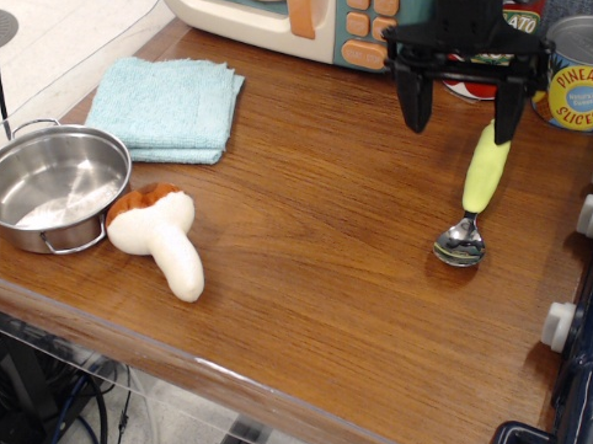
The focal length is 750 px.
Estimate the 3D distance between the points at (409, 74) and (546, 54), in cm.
8.1
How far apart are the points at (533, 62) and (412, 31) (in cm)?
7.4
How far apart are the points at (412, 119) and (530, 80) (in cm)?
7.9
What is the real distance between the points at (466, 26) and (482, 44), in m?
0.01
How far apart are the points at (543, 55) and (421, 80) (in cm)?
7.6
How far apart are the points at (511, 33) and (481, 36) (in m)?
0.03
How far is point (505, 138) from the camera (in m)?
0.46
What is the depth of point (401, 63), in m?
0.46
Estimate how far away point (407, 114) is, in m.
0.48
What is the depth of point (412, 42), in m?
0.45
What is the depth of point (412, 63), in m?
0.46
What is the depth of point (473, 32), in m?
0.42
